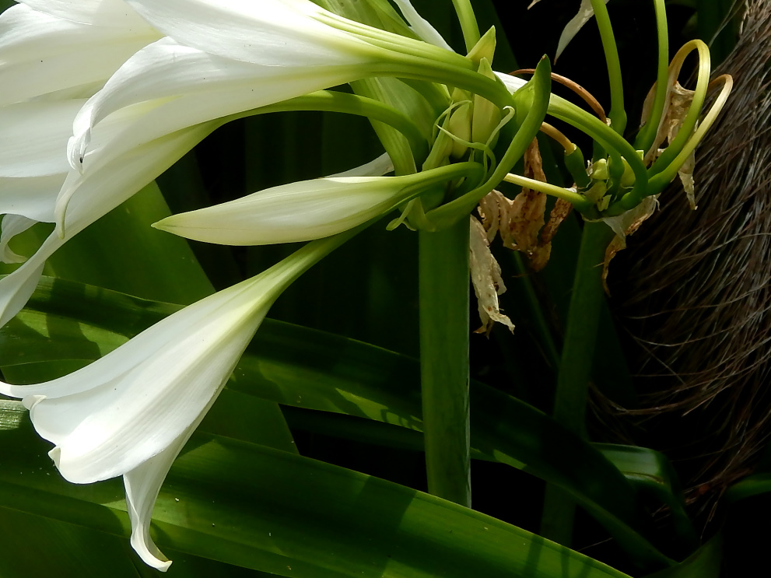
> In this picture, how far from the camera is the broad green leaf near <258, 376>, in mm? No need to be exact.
Around 542 mm.
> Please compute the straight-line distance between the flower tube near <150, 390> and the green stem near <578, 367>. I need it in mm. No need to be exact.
Around 224 mm.
